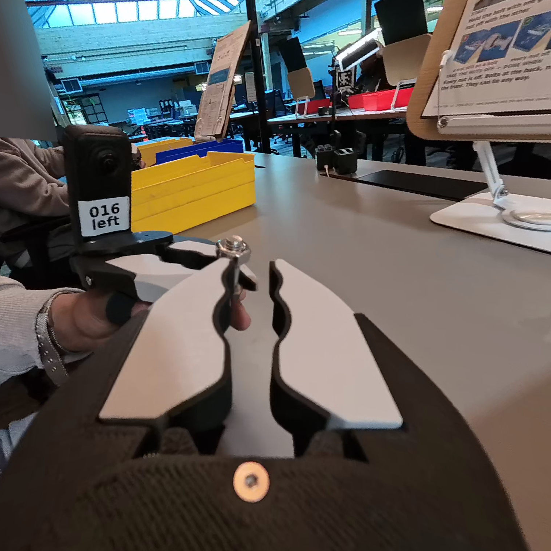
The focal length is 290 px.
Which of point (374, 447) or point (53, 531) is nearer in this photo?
point (53, 531)

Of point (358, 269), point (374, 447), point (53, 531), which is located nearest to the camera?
point (53, 531)

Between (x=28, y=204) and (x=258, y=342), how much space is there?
37.14 inches

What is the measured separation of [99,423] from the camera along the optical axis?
60 millimetres

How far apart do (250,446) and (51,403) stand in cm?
16.9

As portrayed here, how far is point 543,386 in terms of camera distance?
0.728ft

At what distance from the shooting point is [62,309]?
24.1 cm

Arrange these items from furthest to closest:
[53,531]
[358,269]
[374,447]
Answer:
[358,269], [374,447], [53,531]

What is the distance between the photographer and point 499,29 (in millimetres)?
355

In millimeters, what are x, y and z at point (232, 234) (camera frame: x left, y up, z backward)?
(82, 75, -535)

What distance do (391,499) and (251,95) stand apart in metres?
4.422

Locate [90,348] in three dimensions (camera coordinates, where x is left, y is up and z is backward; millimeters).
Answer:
(163, -64, -244)

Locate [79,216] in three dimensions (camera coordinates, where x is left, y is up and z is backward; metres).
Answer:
(0.152, 0.045, -0.214)

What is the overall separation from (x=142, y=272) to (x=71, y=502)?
0.436 feet

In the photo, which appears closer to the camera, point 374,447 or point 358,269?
point 374,447

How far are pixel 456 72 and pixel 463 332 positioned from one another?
328 millimetres

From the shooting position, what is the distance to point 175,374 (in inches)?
2.83

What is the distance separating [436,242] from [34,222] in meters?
1.099

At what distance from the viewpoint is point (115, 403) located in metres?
0.064

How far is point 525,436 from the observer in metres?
0.194

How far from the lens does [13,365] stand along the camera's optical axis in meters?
0.253

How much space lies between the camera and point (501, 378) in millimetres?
231
